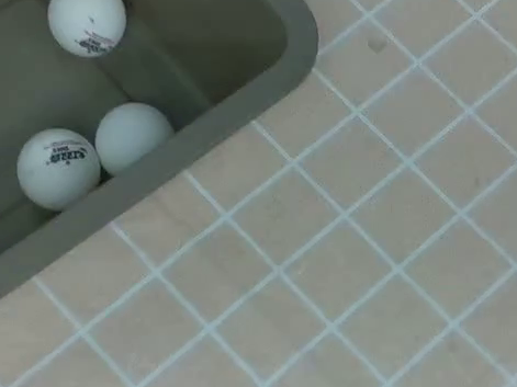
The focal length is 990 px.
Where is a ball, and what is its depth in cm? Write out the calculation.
Position in the image: (83, 4)
Endpoints: (48, 17), (125, 17)
Apparent span = 125 − 48 = 77 px
True span ≈ 3.9 cm
Distance from the camera = focal length × true span / apparent span = 990 × 3.9 / 77 = 50.1 cm
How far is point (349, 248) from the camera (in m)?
0.506
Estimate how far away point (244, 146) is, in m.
0.522
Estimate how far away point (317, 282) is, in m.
0.498
